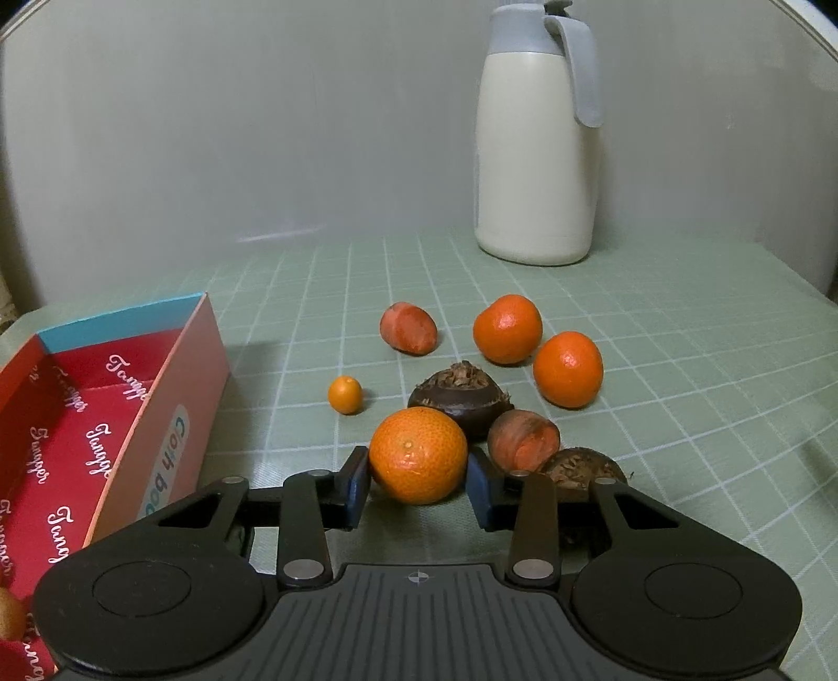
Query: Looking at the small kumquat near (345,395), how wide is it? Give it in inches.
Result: 0.7 inches
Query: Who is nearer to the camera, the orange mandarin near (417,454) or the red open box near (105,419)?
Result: The orange mandarin
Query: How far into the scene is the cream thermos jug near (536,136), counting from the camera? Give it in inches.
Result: 11.3 inches
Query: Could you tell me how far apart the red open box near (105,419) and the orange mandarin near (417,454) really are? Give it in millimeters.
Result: 216 millimeters
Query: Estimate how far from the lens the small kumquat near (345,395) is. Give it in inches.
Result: 7.7 inches
